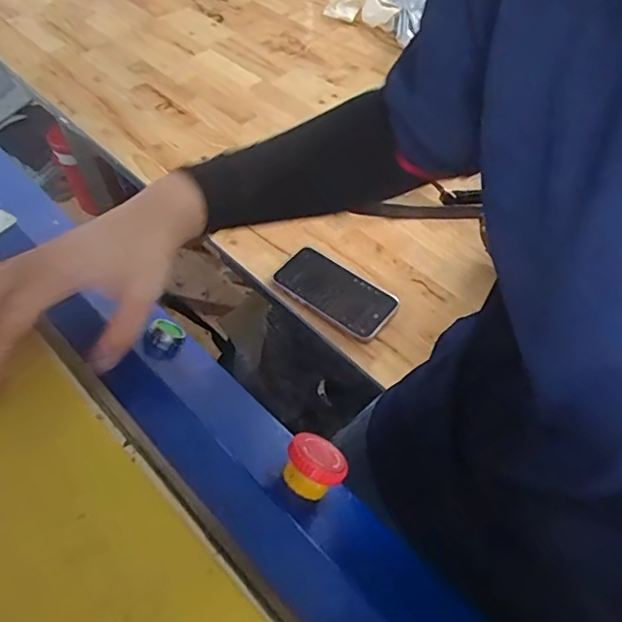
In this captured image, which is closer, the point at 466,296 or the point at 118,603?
the point at 118,603

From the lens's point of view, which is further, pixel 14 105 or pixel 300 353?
pixel 14 105

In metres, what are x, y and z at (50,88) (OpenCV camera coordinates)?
(-0.484, -0.415, 1.015)

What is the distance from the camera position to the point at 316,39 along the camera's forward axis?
1095 mm

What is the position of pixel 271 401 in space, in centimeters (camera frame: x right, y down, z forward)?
(-7.2, 16.7, 101.0)

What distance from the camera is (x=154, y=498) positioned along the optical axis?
0.936 feet

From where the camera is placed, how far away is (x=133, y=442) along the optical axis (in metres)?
0.305

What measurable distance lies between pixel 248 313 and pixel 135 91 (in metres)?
0.487

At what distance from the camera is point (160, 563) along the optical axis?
0.266 meters

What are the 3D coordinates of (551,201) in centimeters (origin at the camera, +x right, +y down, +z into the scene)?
(11.0, -5.0, 23.9)

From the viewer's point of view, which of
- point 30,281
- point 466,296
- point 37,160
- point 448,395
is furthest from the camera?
point 37,160

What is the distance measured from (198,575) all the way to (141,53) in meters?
1.082

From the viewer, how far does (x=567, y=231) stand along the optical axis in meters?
0.234

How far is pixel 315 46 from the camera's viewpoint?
1084 mm

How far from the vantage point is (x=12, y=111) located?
66.72 inches

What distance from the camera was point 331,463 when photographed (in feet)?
1.094

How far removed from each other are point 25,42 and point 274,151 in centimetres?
102.5

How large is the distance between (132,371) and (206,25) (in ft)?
3.344

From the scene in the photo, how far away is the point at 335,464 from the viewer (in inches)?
13.16

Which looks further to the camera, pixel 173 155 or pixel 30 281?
pixel 173 155

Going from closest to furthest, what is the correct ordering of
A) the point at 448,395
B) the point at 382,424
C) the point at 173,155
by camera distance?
the point at 448,395 < the point at 382,424 < the point at 173,155

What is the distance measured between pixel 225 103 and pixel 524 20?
84.4 cm

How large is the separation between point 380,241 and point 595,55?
0.561 meters
